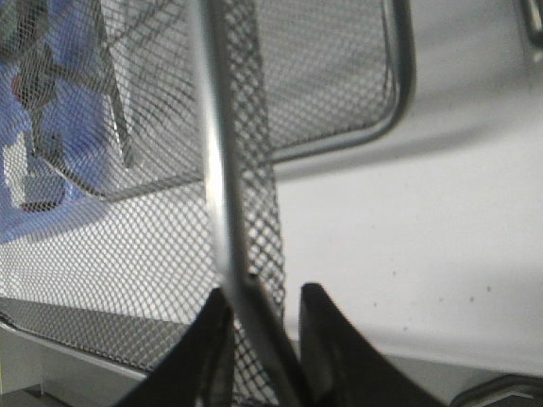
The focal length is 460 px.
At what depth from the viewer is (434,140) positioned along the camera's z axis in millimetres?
179

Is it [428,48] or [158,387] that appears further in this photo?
[428,48]

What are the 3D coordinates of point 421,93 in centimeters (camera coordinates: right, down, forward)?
(5.8, -4.3, 18.1)

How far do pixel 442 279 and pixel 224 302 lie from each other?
0.110 metres

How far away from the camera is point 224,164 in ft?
0.248

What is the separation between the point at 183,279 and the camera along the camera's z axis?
0.243 meters

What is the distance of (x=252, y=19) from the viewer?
4.17 inches

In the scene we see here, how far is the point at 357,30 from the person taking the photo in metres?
0.195

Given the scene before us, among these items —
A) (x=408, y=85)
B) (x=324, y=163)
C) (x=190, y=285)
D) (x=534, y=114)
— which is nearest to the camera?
(x=534, y=114)

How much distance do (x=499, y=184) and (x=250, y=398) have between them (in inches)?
4.43

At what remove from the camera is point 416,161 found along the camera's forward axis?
0.605 ft

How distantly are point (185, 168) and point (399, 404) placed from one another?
0.625ft

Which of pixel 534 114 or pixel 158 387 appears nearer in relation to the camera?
pixel 158 387

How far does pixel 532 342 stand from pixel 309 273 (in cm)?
9.6

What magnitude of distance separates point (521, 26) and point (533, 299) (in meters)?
0.091

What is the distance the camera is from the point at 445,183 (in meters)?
0.177

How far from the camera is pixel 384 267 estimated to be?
19.7cm

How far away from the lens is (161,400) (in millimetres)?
69

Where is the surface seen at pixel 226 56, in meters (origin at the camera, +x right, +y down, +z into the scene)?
(-0.007, -0.024, 0.074)

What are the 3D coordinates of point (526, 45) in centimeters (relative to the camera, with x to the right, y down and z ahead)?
(8.4, -5.2, 15.6)

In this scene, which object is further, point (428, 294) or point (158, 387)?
point (428, 294)

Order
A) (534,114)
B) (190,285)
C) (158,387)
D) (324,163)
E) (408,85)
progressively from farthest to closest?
(190,285), (324,163), (408,85), (534,114), (158,387)
